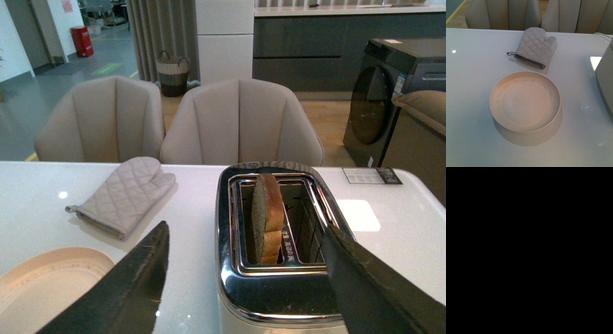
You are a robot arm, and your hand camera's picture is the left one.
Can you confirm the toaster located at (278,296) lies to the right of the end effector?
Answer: yep
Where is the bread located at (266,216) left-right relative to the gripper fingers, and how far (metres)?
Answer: right by 0.037 m
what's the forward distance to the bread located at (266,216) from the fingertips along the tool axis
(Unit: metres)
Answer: about 0.150 m
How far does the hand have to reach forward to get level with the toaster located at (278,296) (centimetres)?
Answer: about 8.1 cm
